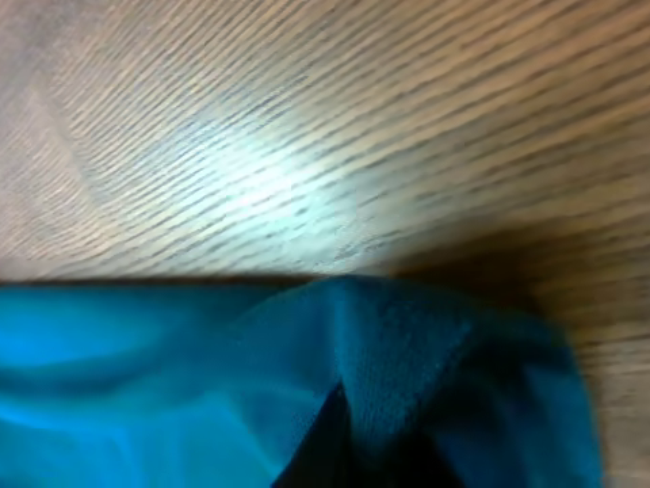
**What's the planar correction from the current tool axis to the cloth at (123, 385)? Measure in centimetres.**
left: 10.8 and down: 6.3

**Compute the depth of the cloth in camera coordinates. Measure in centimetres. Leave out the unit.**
18.8

